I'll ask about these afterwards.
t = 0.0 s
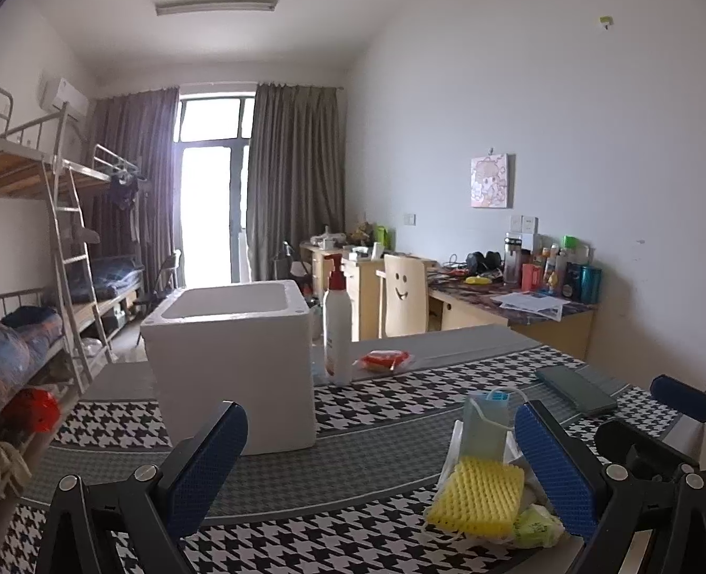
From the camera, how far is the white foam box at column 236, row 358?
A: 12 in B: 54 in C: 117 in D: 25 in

A

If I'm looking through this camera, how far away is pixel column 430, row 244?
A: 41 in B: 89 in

B

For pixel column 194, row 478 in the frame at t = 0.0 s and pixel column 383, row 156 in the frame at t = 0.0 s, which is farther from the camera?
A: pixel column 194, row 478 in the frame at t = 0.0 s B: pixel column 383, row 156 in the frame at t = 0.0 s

B

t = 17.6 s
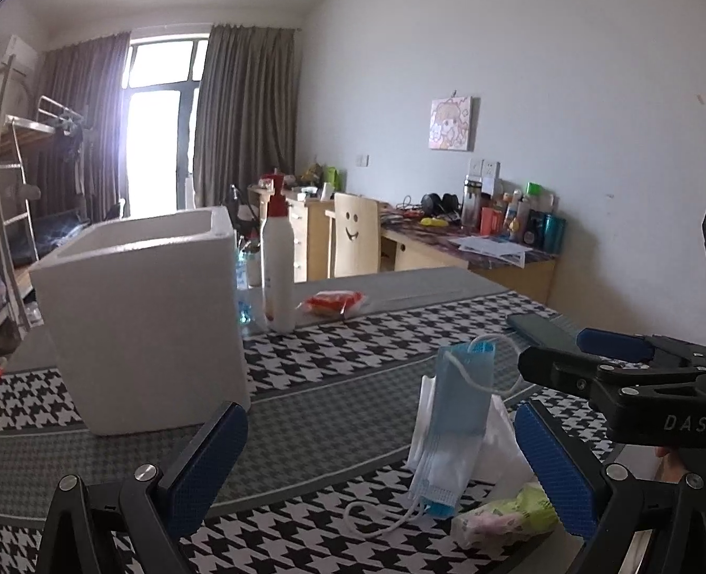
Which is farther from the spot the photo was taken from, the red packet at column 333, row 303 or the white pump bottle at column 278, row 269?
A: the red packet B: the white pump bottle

A

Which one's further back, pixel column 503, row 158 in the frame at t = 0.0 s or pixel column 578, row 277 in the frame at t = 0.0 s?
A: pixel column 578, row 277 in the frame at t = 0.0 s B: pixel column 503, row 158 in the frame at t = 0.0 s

B

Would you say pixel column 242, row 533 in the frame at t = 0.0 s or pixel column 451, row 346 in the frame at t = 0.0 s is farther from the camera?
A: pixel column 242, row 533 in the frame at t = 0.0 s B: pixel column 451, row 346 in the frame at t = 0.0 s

B

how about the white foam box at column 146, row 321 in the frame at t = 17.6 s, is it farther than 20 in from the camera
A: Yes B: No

B

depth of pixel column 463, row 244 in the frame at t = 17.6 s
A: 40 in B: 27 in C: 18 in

A

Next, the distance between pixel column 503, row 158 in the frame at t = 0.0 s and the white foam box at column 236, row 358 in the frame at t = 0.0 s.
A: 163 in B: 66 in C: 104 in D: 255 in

B

